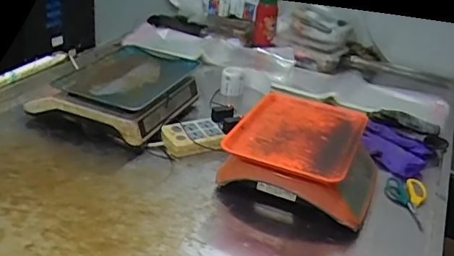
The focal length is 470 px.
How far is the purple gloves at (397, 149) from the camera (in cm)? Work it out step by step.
Edges: (363, 134), (427, 164)
True span ~ 17.4 cm
Span in the image = sqrt((427 - 363)**2 + (164 - 134)**2) = 71 px
Distance = focal length * true span / span in the image = 470 * 17.4 / 71 = 115.2 cm
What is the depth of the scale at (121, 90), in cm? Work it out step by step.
Edges: (24, 109), (198, 64)
True span ~ 46.9 cm
Span in the image = sqrt((198 - 24)**2 + (109 - 64)**2) = 180 px
Distance = focal length * true span / span in the image = 470 * 46.9 / 180 = 122.5 cm
